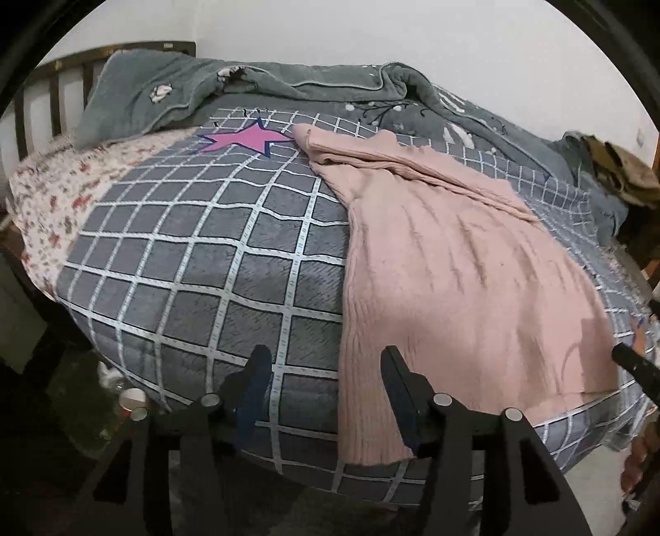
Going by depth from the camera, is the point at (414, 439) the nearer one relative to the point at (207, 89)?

Yep.

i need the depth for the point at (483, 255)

The point at (483, 255) sits about 7.3 inches away.

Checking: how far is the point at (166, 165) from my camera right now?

9.5 inches or so.

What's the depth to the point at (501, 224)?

Depth: 9.1 inches.

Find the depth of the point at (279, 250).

It's about 7.0 inches away.

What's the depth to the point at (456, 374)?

5.2 inches, roughly.

